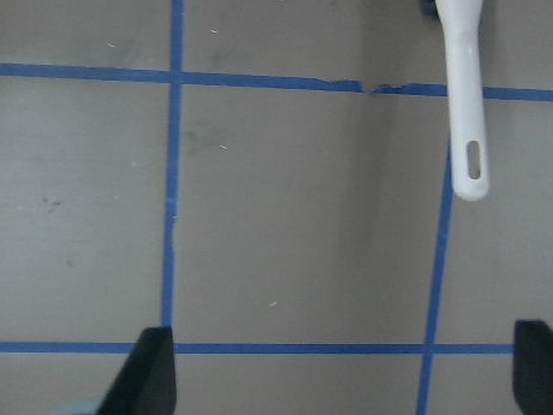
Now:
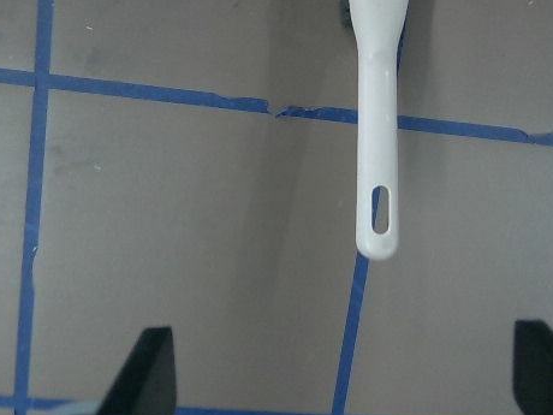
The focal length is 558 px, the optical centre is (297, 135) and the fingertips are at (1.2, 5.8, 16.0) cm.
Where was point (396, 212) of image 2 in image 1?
[486, 161]
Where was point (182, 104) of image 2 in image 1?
[291, 89]
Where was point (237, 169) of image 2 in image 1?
[338, 140]
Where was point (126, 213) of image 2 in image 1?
[248, 184]
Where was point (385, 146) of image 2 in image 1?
[473, 108]
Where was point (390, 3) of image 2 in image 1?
out of view
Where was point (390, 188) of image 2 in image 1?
[480, 141]
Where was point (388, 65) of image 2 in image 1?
[471, 43]
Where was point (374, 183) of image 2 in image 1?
[466, 139]
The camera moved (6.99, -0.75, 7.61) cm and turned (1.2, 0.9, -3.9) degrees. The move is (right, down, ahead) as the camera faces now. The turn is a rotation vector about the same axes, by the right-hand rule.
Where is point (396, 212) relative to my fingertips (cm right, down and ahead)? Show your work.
Same point in image 1: (486, 161)
Lens distortion: small
Without the rotation = (486, 161) rotated by (-1.2, -0.9, 3.9) degrees = (474, 185)
Parallax in x = 474 - 396 = 78 px
Pixels from centre = 474 - 297 = 177 px
Depth = (focal length * move right - pixels from centre * move ahead) / parallax = (558 * 6.99 - 177 * 7.61) / 78 = (3900.42 - 1346.97) / 78 = 2553.45 / 78 = 32.7 cm
Right of the camera = (x - centre x) * depth / focal length = (396 - 297) * 32.7 / 558 = 5.8 cm
Down from the camera = (y - centre y) * depth / focal length = (212 - 135) * 32.7 / 558 = 4.5 cm
From the fingertips = (right, down, depth) - fingertips = (5.8, 4.5, 32.7) - (1.2, 5.8, 16.0) = (4.6, -1.3, 16.7) cm
Between the fingers? no
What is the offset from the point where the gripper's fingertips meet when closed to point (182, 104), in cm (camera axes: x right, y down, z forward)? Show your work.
Same point in image 1: (291, 89)
Lens distortion: small
Without the rotation = (291, 89) rotated by (-1.2, -0.9, 3.9) degrees = (285, 100)
Parallax in x = 285 - 182 = 103 px
Pixels from centre = 285 - 297 = -12 px
Depth = (focal length * move right - pixels from centre * move ahead) / parallax = (558 * 6.99 - (-12) * 7.61) / 103 = (3900.42 - (-91.32)) / 103 = 3991.74 / 103 = 38.8 cm
Right of the camera = (x - centre x) * depth / focal length = (182 - 297) * 38.8 / 558 = -8.0 cm
Down from the camera = (y - centre y) * depth / focal length = (104 - 135) * 38.8 / 558 = -2.2 cm
From the fingertips = (right, down, depth) - fingertips = (-8.0, -2.2, 38.8) - (1.2, 5.8, 16.0) = (-9.2, -8.0, 22.8) cm
Between the fingers? no
